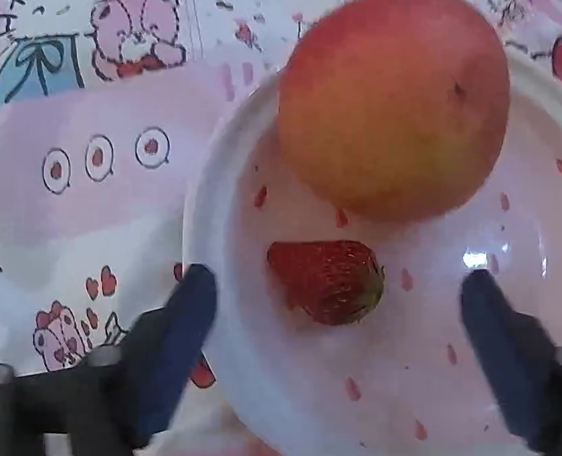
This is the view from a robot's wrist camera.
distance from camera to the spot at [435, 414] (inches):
5.5
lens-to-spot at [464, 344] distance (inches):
5.9
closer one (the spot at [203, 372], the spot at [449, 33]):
spot at [449, 33]
